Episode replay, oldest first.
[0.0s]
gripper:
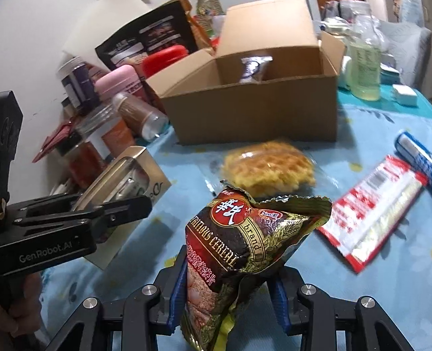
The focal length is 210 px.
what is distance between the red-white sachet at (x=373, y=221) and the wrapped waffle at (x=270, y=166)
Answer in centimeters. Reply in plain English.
Straight line: 10.2 cm.
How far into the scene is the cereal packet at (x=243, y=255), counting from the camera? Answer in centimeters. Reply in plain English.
It's 7.6 cm away.
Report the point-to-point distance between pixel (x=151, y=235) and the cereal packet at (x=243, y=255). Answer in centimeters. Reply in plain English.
Approximately 15.0 cm.
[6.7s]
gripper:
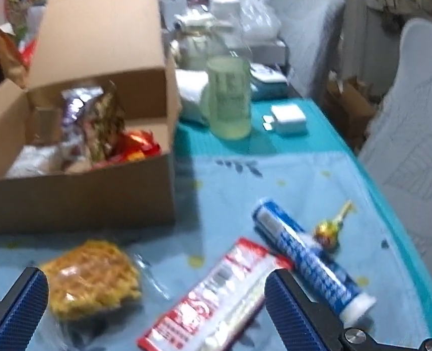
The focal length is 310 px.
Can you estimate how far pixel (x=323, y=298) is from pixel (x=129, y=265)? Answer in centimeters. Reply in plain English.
It's about 16.5 cm.
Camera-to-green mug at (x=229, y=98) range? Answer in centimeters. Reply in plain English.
The camera is 40.9 cm from the green mug at (x=229, y=98).
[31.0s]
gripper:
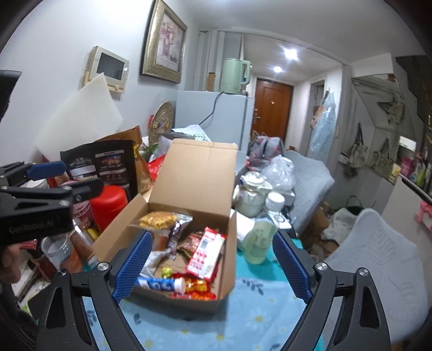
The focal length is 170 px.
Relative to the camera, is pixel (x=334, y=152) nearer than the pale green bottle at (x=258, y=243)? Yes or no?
no
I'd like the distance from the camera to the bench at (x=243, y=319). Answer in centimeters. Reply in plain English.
25.4 cm or so.
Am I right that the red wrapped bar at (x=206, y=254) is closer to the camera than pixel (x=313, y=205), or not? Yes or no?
yes
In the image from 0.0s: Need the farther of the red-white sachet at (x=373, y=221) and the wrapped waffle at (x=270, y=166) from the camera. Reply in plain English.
the wrapped waffle
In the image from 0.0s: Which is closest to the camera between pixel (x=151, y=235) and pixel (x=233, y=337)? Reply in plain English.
I'd say pixel (x=233, y=337).
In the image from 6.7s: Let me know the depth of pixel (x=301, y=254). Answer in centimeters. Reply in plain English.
Estimated at 24.9 cm.
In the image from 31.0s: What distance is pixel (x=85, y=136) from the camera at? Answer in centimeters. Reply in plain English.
Maybe 41.4 cm.
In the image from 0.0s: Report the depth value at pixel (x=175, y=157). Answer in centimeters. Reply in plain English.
The camera is 30.3 cm from pixel (x=175, y=157).
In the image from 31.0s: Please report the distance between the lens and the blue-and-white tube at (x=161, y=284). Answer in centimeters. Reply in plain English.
27.0 cm from the camera.
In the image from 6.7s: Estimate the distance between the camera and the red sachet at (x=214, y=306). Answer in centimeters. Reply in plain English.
I'd estimate 22.9 cm.
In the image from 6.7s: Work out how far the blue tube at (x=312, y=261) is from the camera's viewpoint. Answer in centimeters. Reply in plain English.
24.2 cm from the camera.
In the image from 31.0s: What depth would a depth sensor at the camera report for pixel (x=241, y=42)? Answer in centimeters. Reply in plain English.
Looks like 122.4 cm.
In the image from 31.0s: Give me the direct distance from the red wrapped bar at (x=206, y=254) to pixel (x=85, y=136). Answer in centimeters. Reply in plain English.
About 52.1 cm.
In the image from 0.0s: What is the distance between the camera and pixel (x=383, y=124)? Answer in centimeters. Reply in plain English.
Maybe 22.1 cm.
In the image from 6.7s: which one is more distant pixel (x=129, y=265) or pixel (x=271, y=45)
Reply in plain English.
Pixel (x=271, y=45), it's more distant.
